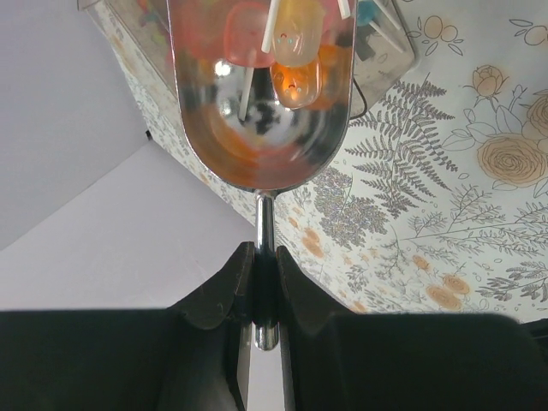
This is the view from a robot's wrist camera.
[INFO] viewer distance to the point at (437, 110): 227 mm
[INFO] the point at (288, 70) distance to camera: 116 mm
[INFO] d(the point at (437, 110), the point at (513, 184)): 72 mm
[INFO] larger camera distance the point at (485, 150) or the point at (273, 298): the point at (485, 150)
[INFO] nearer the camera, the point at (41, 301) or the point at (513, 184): the point at (513, 184)
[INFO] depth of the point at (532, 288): 275 mm
